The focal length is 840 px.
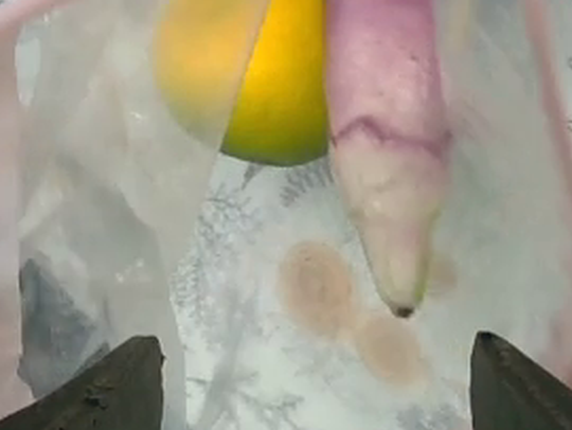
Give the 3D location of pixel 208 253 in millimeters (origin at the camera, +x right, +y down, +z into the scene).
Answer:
(-35, 18, 383)

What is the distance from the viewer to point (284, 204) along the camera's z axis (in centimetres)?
35.0

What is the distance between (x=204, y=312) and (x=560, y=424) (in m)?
0.304

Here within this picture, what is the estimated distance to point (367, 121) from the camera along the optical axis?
0.200 metres

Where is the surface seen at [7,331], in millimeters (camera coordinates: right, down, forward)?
(-44, 19, 134)

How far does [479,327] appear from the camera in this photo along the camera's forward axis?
0.988 ft

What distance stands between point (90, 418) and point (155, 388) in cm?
3.9

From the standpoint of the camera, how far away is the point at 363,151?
0.199 metres

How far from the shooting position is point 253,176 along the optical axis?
0.359 meters

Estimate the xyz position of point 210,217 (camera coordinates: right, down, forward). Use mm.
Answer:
(-34, 1, 379)

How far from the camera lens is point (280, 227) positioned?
1.161 feet

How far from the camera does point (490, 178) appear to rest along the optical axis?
11.33 inches

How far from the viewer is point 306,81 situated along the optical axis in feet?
0.771

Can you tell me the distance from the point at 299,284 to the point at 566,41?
0.148 metres

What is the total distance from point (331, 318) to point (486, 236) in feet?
0.266

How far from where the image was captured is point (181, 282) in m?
0.398
